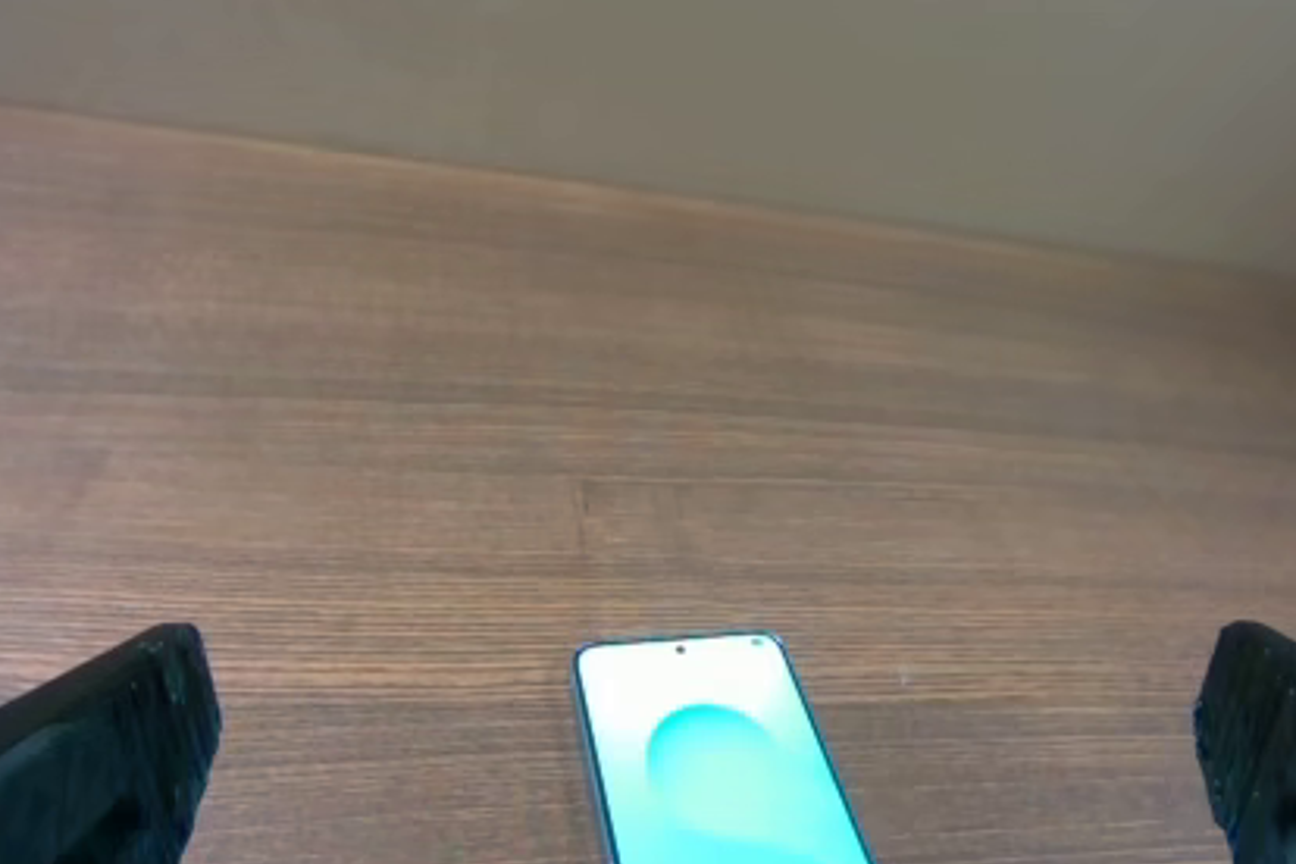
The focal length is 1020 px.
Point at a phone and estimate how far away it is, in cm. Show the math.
Position in the image: (724, 806)
Edge pixels: (589, 770), (826, 754)
Size in pixels = √((826 − 589)² + (770 − 754)²) = 238 px
True size ≈ 6.9 cm
Depth = focal length × true size / size in pixels = 1020 × 6.9 / 238 = 29.6 cm
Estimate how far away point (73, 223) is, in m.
0.45
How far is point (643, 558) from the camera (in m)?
0.36
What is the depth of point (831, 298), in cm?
56.8
